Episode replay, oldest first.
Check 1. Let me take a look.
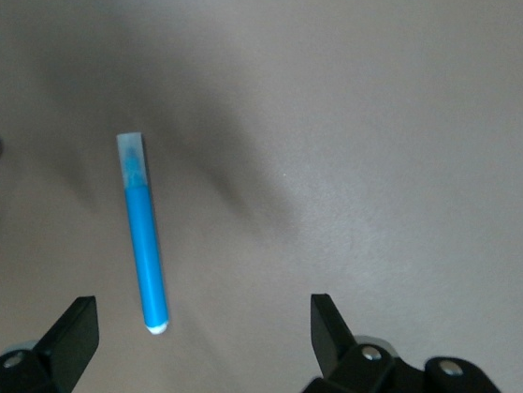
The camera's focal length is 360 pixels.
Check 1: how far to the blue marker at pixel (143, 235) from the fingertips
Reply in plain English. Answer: The gap from the gripper tips to the blue marker at pixel (143, 235) is around 0.082 m.
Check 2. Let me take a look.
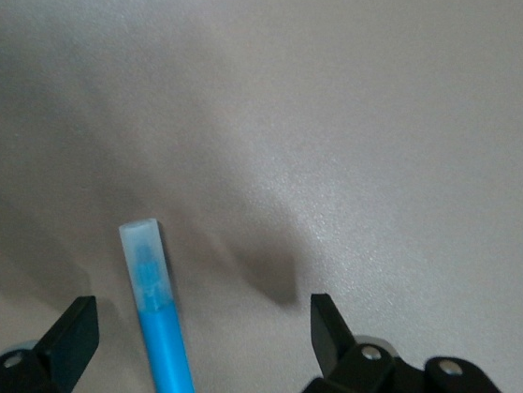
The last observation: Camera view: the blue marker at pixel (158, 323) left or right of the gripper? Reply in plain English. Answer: Horizontally, the blue marker at pixel (158, 323) is offset from the gripper to the left.
